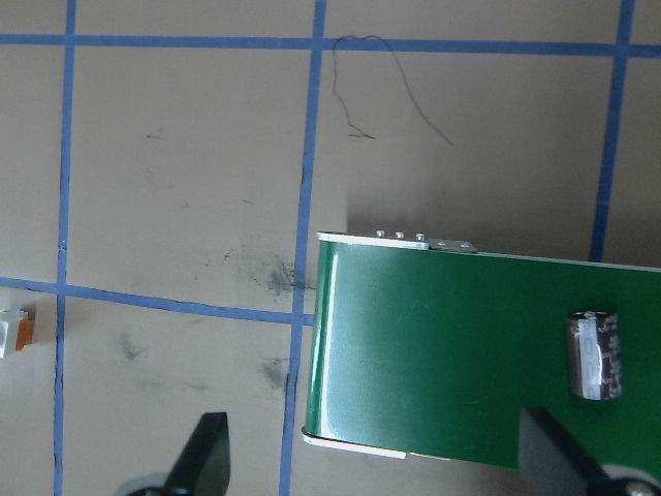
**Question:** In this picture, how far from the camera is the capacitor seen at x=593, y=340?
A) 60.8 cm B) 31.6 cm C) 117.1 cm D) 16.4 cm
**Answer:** B

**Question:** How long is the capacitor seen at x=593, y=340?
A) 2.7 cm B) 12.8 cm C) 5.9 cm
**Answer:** C

